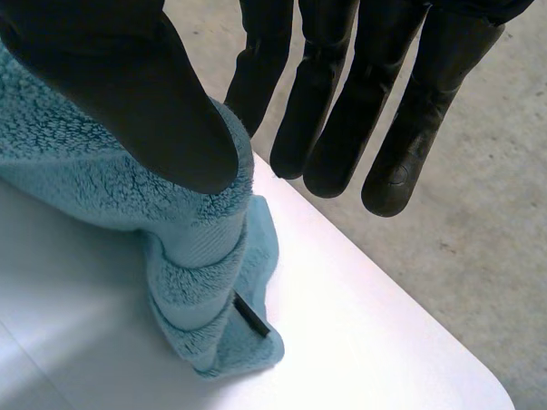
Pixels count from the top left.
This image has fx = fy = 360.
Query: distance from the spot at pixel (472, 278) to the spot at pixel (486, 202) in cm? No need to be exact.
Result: 13 cm.
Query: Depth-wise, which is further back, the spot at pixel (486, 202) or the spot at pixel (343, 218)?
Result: The spot at pixel (343, 218).
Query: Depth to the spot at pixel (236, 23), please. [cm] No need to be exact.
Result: 68 cm.
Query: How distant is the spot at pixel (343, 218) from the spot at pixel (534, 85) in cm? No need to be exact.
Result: 36 cm.
